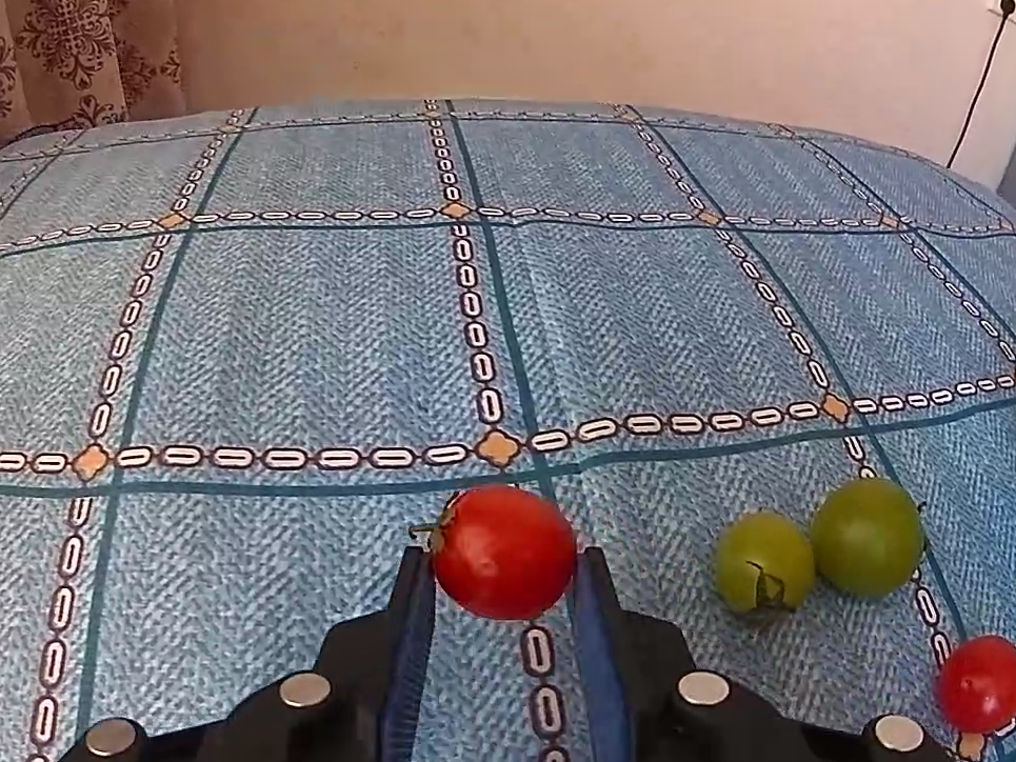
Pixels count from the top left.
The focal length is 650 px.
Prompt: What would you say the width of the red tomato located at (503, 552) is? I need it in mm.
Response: 28

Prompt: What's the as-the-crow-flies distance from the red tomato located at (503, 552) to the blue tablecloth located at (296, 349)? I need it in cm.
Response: 12.9

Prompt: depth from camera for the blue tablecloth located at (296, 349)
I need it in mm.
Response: 211

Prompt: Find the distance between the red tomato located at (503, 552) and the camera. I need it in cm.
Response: 11.2

